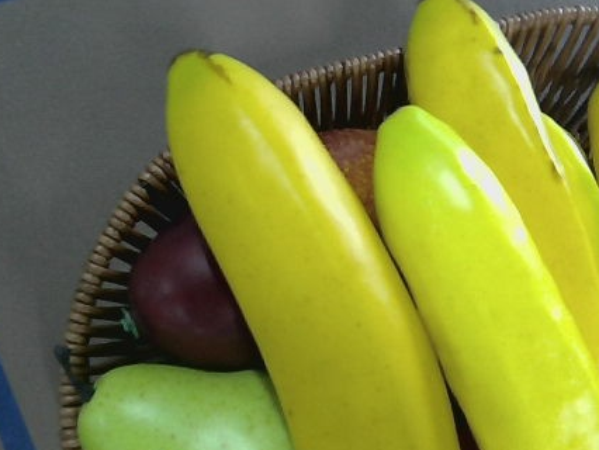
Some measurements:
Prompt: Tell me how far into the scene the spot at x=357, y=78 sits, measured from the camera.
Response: 23.2 cm

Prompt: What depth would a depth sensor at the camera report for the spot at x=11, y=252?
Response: 23.6 cm

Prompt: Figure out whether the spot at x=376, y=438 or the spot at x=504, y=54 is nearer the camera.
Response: the spot at x=376, y=438

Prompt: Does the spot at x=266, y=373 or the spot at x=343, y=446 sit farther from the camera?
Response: the spot at x=266, y=373

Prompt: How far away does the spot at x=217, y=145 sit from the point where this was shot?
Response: 15.8 cm

